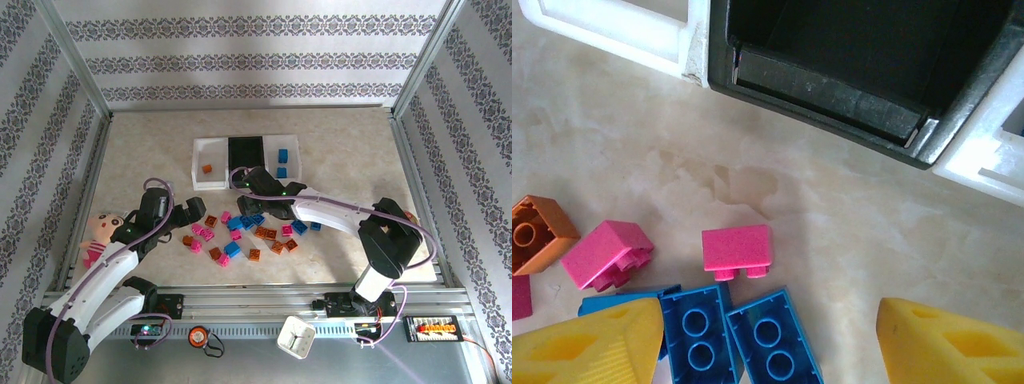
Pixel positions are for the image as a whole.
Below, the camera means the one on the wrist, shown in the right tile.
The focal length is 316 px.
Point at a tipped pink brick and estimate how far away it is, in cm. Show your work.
Location: (737, 248)
Endpoints: (703, 256), (771, 250)
Span in pixels = √((771 − 703)² + (256 − 250)²) = 68 px
Physical span ≈ 3.3 cm
Distance from the camera = focal length × physical span / span in pixels = 316 × 3.3 / 68 = 15.3 cm
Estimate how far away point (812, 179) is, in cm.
18.2
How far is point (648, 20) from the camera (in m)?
0.161
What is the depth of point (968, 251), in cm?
16.8
